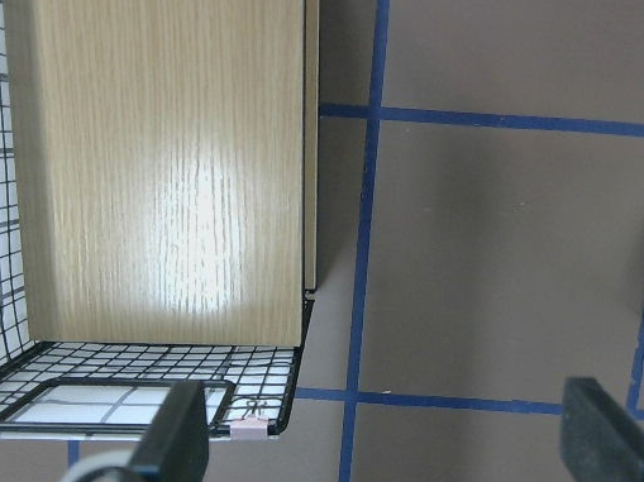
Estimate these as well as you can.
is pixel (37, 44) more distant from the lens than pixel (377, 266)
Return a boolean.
False
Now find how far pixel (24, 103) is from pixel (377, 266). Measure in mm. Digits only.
281
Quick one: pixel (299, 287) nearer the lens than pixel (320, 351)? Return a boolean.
True
